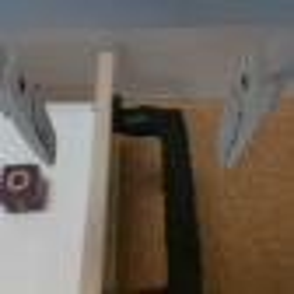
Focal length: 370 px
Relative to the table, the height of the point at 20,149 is 12.8 cm.
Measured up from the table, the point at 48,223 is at 12.0 cm.
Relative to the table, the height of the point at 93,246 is 18.1 cm.
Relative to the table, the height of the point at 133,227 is 0.0 cm.
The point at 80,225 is 12.1 cm above the table.
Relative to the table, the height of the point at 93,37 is 12.1 cm.
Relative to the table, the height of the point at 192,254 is 16.2 cm.
